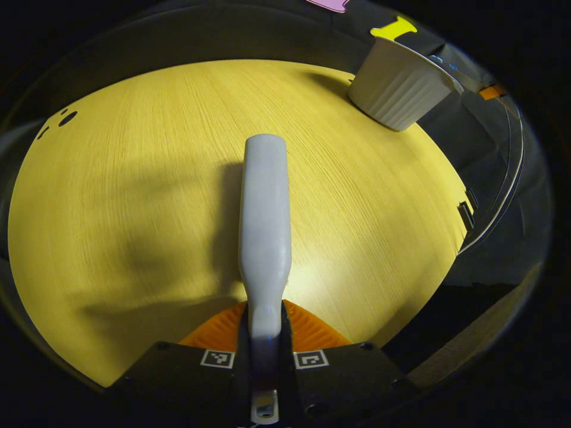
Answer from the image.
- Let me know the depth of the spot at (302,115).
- 11 in
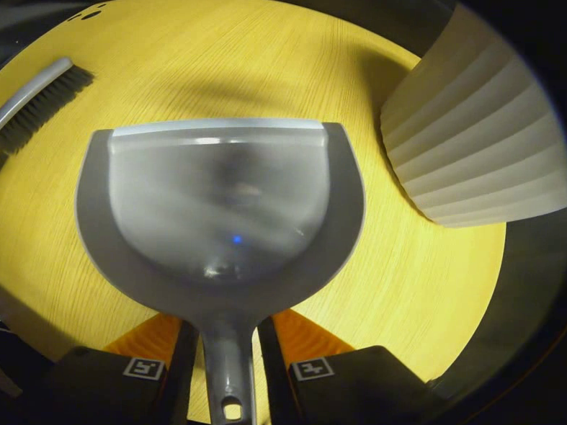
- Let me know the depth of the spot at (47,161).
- 5 in
